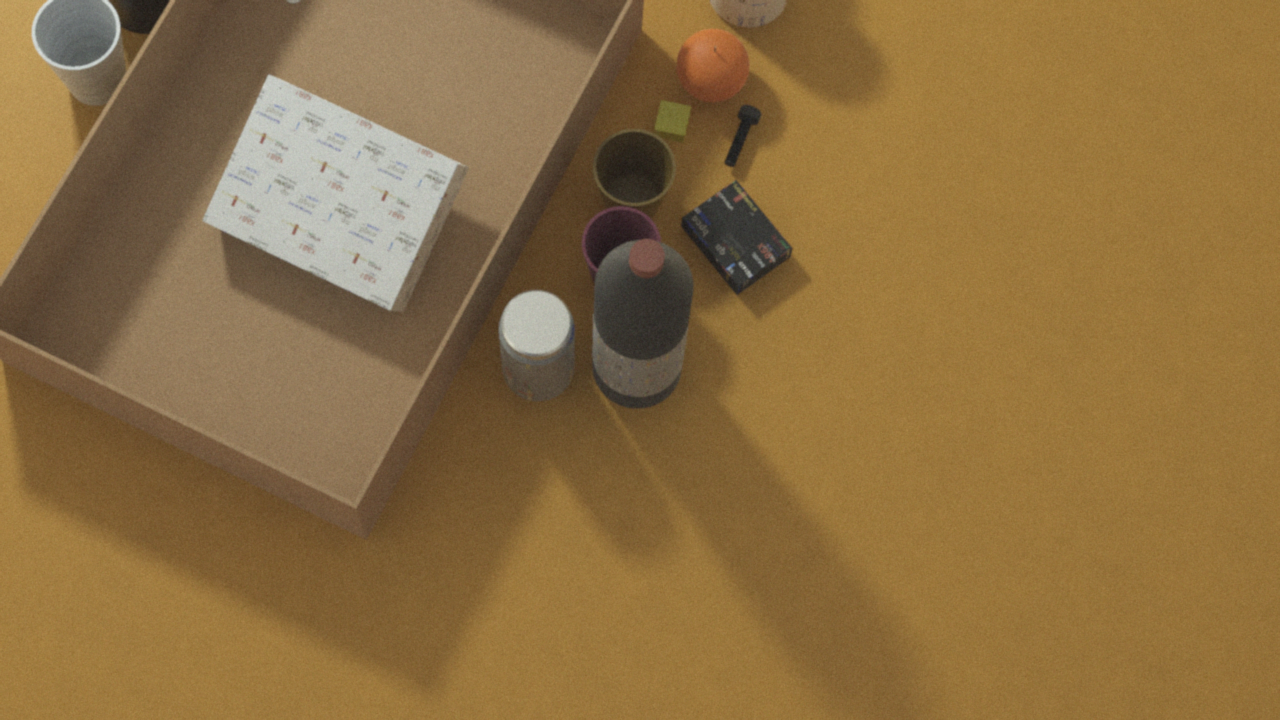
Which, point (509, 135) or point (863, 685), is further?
point (509, 135)

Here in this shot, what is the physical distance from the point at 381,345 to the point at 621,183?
0.291 meters

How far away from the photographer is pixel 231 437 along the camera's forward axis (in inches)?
91.72

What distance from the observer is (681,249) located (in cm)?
240.6

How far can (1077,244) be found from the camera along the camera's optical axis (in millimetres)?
2420

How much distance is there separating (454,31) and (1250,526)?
93.4 cm

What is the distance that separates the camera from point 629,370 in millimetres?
2240

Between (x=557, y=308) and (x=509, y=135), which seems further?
(x=509, y=135)

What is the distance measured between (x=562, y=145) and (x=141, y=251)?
431mm

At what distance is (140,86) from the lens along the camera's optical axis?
2.357 meters

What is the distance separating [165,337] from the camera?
2359 mm

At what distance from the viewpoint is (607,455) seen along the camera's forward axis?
2338 millimetres

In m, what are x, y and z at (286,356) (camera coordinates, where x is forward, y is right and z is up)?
(2.357, -0.345, 0.003)

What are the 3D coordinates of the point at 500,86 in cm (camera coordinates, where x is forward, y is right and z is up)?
(245.1, -14.2, 27.8)

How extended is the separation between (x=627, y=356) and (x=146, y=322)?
0.499 m

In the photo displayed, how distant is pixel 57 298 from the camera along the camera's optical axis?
2.368m
